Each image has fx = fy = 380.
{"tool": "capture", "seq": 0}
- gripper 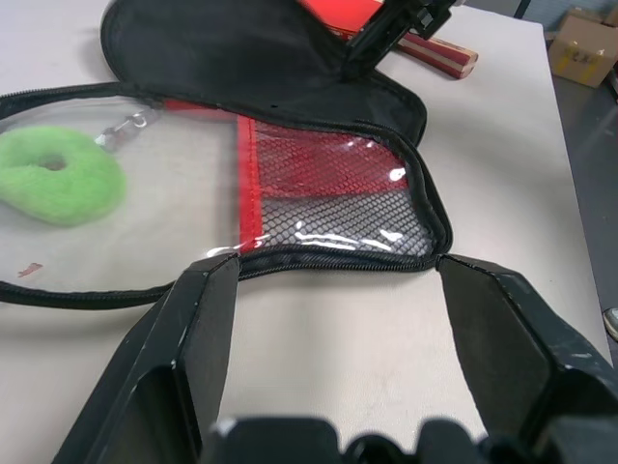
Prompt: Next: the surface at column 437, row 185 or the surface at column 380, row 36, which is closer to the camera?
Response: The surface at column 437, row 185 is nearer.

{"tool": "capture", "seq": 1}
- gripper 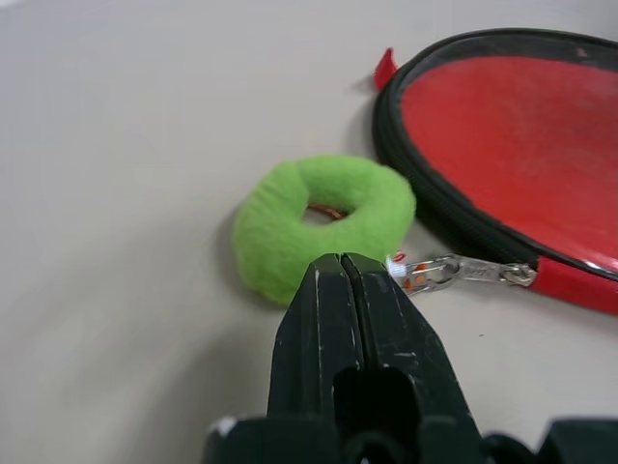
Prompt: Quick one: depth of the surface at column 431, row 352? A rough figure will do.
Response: The camera is 6 centimeters from the surface at column 431, row 352.

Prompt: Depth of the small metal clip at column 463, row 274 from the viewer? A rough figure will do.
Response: 14 centimeters, roughly.

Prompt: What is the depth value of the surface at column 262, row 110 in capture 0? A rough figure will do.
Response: The surface at column 262, row 110 in capture 0 sits about 25 centimeters away.

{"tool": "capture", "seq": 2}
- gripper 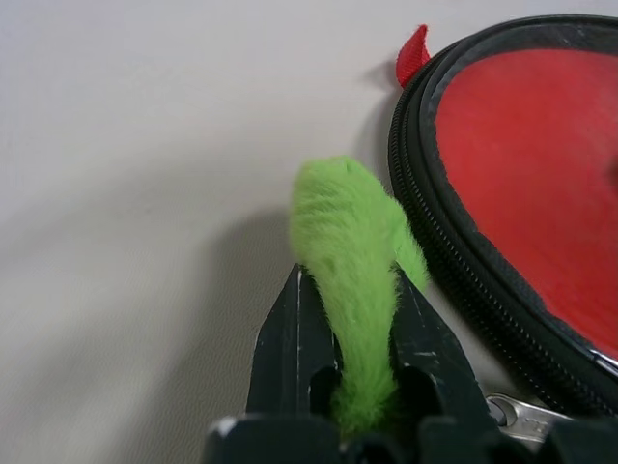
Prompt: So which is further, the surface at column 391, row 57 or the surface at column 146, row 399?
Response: The surface at column 391, row 57, by depth.

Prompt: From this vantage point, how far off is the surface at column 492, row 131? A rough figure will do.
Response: Maybe 15 centimeters.

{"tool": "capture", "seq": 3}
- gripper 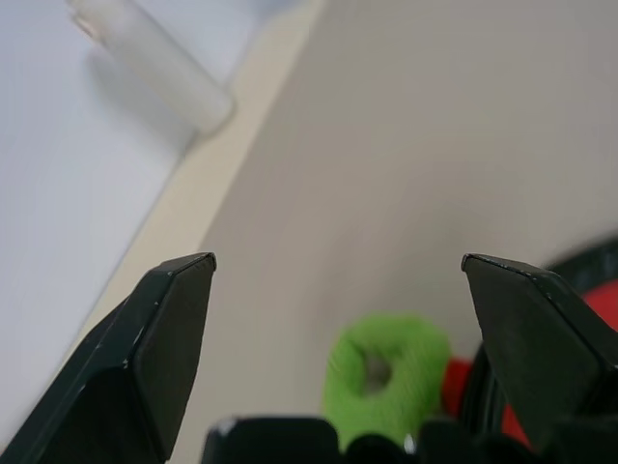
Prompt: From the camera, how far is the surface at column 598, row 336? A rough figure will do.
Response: I'd estimate 6 centimeters.

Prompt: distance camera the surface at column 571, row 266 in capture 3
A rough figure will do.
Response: Estimated at 16 centimeters.

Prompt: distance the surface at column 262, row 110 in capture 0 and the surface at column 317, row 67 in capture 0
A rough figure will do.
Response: Best guess: 13 centimeters.

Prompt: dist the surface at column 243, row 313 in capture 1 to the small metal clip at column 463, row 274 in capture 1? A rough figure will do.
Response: Estimated: 8 centimeters.

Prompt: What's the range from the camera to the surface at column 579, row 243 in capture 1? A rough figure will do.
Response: I'd say 14 centimeters.

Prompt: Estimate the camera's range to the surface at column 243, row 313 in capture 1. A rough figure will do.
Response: Maybe 13 centimeters.

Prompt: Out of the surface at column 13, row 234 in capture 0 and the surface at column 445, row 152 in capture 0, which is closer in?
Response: Pretty sure it's the surface at column 13, row 234 in capture 0.

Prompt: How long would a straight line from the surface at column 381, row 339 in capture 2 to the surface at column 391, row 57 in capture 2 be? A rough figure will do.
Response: The distance is about 17 centimeters.

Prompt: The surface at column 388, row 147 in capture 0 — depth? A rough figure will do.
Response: It's 27 centimeters away.

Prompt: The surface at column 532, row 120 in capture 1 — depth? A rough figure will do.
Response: Maybe 19 centimeters.

